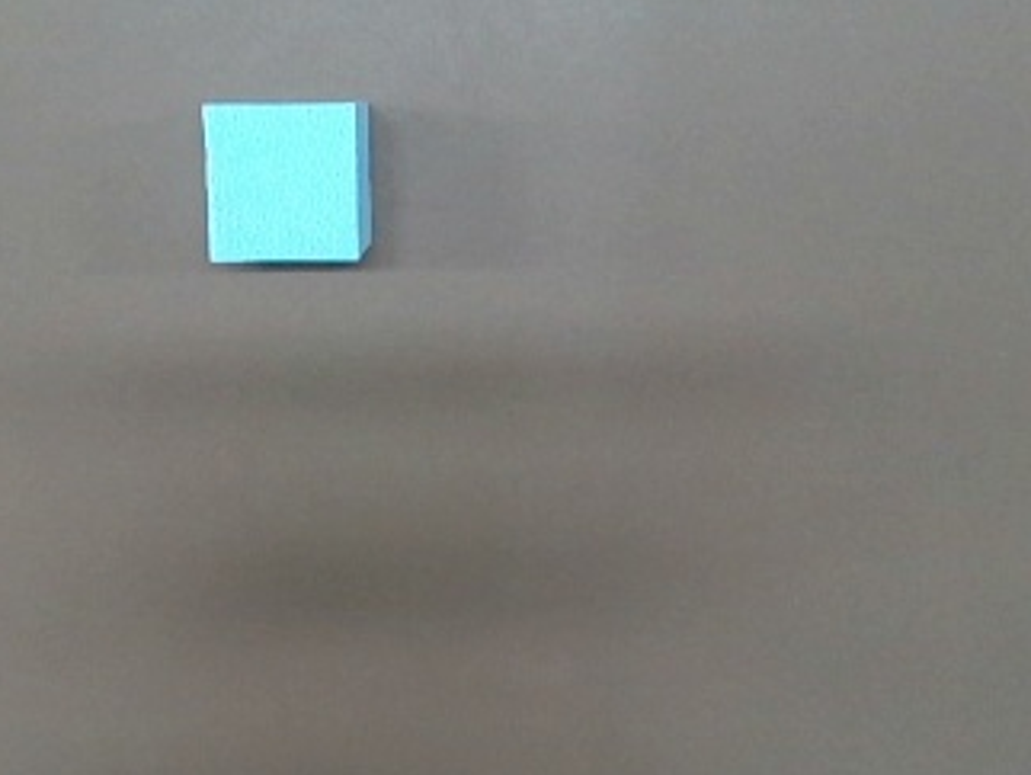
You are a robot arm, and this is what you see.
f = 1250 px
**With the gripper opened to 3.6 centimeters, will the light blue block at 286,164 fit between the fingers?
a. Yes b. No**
b

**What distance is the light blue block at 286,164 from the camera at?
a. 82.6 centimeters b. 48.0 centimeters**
b

